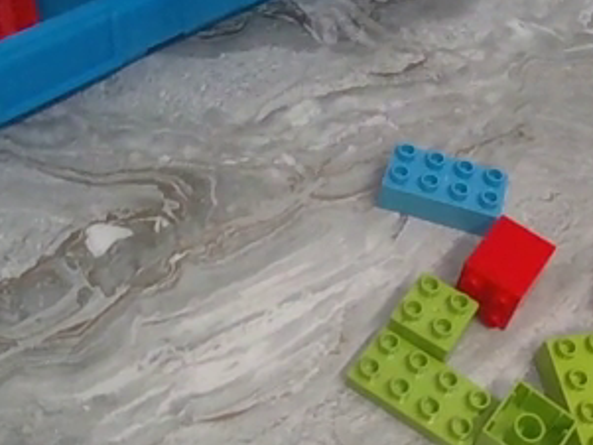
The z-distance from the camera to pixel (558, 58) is 0.50 meters.
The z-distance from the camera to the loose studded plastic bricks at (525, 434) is 0.33 meters.
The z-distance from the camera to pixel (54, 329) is 0.36 meters.
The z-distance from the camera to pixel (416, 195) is 0.40 meters.
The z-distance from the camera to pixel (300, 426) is 0.34 meters.
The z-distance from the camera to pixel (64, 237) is 0.39 meters.
